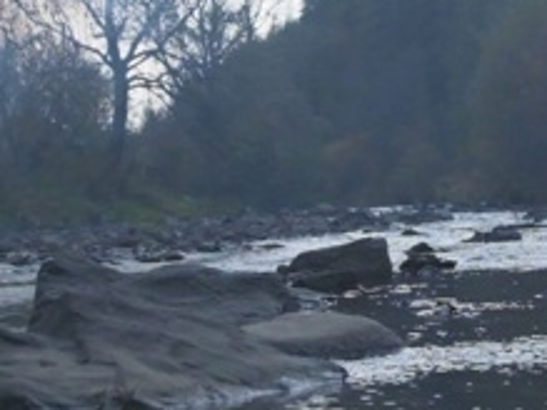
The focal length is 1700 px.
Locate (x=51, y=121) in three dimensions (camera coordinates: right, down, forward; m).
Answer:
(-5.30, -1.99, 40.56)

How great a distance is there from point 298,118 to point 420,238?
34541 millimetres

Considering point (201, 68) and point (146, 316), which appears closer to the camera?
point (146, 316)

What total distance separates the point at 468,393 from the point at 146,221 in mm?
27151

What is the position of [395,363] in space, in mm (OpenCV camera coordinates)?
(569, 736, 7974)

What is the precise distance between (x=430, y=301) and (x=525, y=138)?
40381 mm

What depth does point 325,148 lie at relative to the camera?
221 ft

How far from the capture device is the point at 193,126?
49.4m

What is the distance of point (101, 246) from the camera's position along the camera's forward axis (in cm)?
2210

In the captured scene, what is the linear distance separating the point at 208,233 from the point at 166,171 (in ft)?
73.1

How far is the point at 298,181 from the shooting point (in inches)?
2156

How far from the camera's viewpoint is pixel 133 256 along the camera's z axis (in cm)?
2049

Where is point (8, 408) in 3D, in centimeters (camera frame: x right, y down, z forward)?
(-99, 76, 640)

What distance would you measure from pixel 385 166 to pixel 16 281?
58450mm

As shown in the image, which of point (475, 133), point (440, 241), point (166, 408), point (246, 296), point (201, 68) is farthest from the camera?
point (475, 133)

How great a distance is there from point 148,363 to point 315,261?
7.06m

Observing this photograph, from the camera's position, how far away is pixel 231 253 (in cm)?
2105

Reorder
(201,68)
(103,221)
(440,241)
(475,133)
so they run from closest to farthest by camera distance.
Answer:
(440,241) → (103,221) → (201,68) → (475,133)

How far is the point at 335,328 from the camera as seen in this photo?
8.74m

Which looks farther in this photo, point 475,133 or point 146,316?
point 475,133

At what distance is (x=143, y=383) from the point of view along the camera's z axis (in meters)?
6.81

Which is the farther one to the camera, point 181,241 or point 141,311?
point 181,241

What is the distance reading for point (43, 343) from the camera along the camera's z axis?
7263 millimetres
